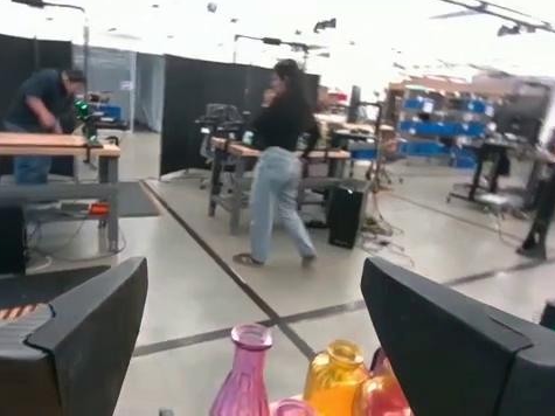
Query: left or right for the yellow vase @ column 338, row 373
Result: Right
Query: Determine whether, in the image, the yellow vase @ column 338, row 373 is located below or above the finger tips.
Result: Below
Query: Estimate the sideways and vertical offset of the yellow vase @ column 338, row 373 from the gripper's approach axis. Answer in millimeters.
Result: Right: 97 millimeters, down: 214 millimeters
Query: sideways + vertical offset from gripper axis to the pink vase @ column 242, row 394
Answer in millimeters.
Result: Right: 3 millimeters, down: 185 millimeters
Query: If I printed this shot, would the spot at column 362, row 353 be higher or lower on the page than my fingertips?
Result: Lower
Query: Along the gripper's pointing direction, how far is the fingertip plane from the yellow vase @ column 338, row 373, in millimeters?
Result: 188 millimeters
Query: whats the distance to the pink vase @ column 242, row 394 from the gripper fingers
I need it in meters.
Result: 0.229 meters
